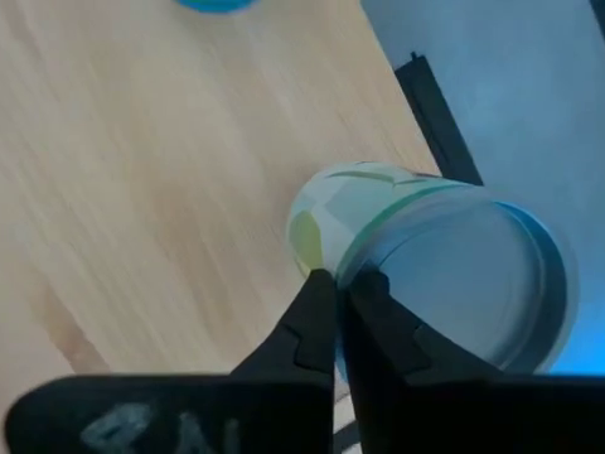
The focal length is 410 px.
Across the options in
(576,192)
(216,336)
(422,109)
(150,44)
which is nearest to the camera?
(150,44)

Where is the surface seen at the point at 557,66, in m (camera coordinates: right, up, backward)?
(0.840, 0.530, -1.349)

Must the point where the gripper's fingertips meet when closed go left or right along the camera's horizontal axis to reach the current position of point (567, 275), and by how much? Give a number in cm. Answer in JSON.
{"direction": "right", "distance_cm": 7.1}

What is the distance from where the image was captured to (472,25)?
4.138ft

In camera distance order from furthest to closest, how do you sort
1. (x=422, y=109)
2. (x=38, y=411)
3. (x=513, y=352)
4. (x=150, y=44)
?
(x=422, y=109) → (x=150, y=44) → (x=513, y=352) → (x=38, y=411)

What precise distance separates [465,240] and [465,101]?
1.32m

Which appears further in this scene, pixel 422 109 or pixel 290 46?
pixel 422 109

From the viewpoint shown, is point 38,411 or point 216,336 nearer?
point 38,411

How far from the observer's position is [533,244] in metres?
0.12

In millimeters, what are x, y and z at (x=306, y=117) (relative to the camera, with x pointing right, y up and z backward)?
(2, 54, -202)

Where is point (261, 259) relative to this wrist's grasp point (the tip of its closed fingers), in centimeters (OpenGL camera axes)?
(-2.8, 0.2, -9.4)

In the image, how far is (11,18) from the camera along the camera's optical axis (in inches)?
6.62

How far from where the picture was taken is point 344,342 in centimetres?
8.8

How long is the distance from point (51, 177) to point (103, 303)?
6.3cm

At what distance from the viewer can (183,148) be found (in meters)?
0.19

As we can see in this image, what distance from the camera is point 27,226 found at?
179mm

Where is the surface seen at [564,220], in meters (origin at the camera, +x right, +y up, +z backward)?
(0.907, 0.024, -1.428)

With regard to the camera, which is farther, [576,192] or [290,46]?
[576,192]

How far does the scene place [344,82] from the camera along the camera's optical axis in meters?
0.20

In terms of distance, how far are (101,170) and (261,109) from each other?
80 mm

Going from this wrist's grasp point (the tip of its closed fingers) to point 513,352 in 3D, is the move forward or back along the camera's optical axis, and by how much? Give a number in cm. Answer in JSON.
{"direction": "forward", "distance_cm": 1.9}

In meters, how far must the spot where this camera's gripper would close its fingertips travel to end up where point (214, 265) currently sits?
0.10

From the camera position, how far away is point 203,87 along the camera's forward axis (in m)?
0.19

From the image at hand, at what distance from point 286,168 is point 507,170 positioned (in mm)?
1345

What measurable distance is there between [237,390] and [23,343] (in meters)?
0.37

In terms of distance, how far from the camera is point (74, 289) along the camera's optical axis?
186 mm

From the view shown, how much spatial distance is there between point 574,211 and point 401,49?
834 millimetres
